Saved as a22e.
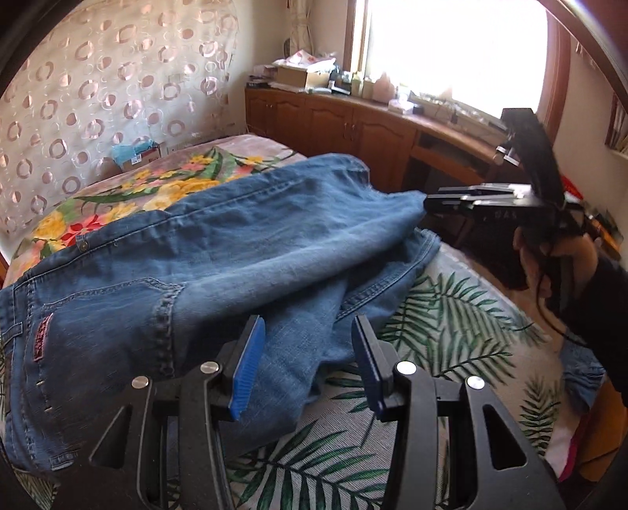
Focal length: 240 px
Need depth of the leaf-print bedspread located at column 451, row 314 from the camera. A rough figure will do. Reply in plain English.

The estimated depth of the leaf-print bedspread located at column 451, row 314 from the camera is 19cm.

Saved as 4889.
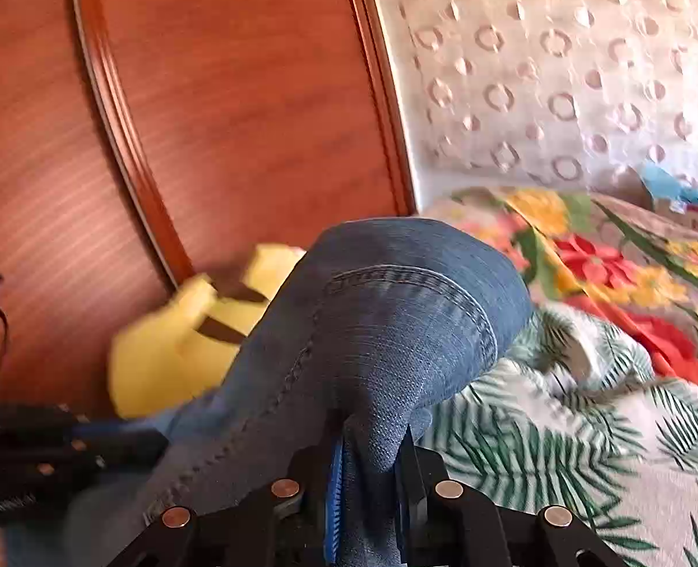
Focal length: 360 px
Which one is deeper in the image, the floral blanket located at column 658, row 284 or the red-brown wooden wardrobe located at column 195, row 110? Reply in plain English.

For the red-brown wooden wardrobe located at column 195, row 110 versus the floral blanket located at column 658, row 284, the deeper object is the floral blanket.

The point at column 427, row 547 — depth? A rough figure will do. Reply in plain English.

The point at column 427, row 547 is at a depth of 6cm.

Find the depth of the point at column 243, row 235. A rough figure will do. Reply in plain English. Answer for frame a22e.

The distance from the camera to the point at column 243, row 235 is 22cm.

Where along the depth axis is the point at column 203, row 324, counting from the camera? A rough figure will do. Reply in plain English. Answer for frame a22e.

The point at column 203, row 324 lies at roughly 11cm from the camera.

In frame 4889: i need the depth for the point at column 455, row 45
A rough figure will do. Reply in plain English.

The camera is separated from the point at column 455, row 45 by 139cm.

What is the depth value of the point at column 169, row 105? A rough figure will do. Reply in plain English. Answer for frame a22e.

Along the camera's viewing axis, the point at column 169, row 105 is 124cm out.

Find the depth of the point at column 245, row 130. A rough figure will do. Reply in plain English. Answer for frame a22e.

The camera depth at the point at column 245, row 130 is 182cm.

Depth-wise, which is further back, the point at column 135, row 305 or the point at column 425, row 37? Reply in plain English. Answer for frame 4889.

Of the pair the point at column 135, row 305 and the point at column 425, row 37, the one farther out is the point at column 425, row 37.

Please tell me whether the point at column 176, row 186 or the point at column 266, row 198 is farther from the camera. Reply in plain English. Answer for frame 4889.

Comparing the point at column 266, row 198 and the point at column 176, row 186, the more distant object is the point at column 266, row 198.

